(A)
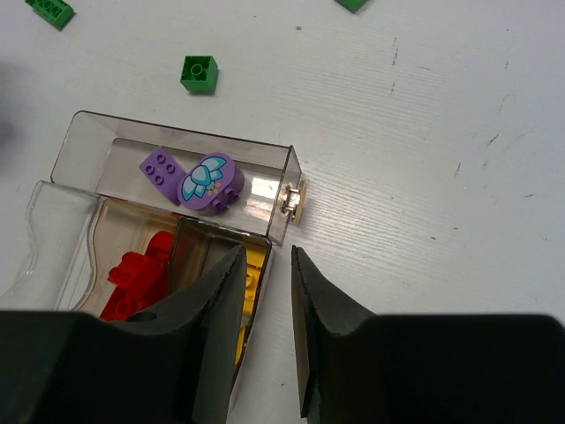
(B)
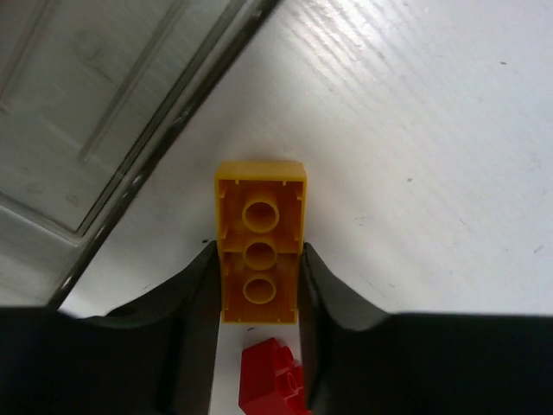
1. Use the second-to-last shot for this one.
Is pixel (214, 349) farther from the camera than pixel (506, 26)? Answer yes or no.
no
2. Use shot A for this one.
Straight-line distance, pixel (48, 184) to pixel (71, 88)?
6.2 in
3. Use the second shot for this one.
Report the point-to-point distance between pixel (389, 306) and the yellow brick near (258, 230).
3.4 in
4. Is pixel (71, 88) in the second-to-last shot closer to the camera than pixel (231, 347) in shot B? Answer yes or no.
no
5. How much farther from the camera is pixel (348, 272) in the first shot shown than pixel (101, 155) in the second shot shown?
7.5 in
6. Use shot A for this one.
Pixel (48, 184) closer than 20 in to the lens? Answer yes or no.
yes
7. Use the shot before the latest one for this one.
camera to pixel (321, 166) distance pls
13.6 in
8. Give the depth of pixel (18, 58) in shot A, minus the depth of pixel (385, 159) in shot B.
12.2 in
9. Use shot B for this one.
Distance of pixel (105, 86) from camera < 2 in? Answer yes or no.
no
